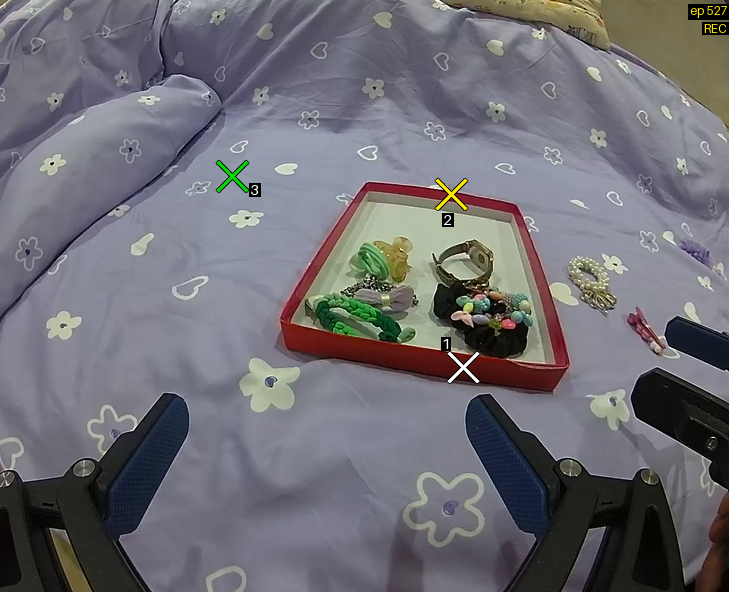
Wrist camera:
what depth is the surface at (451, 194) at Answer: 425 millimeters
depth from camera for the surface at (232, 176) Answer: 484 millimeters
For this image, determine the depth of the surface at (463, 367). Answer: 210 millimeters
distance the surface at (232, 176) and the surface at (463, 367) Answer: 458 millimeters
